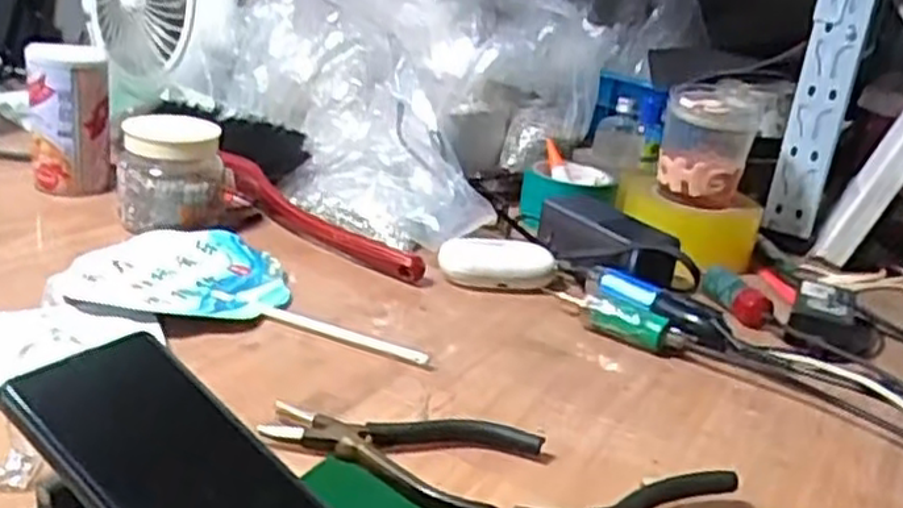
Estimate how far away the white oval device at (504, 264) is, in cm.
69.9
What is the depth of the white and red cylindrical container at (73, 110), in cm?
77.0
